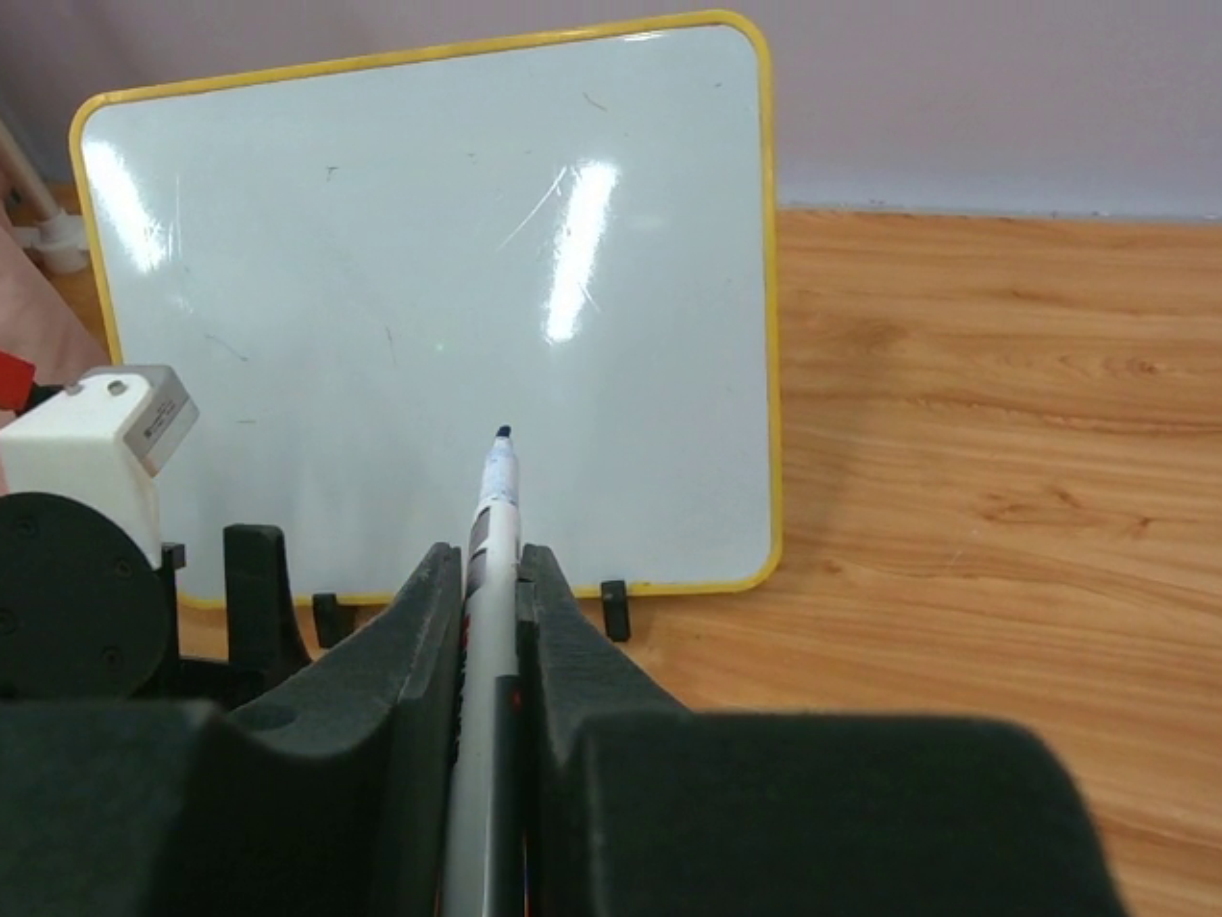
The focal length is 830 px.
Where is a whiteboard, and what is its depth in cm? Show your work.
Pixel: (431, 241)
Endpoints: (110, 334), (772, 299)
Size in the image = √((772 − 110)² + (334 − 299)²) = 663 px
Physical size ≈ 34.8 cm
Depth = focal length × physical size ÷ size in the image = 830 × 34.8 ÷ 663 = 43.6 cm
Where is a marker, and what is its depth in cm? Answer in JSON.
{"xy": [492, 806], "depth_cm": 9.4}
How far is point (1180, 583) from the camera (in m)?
0.422
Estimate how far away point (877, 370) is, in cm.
54.5
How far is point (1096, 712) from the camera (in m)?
0.390
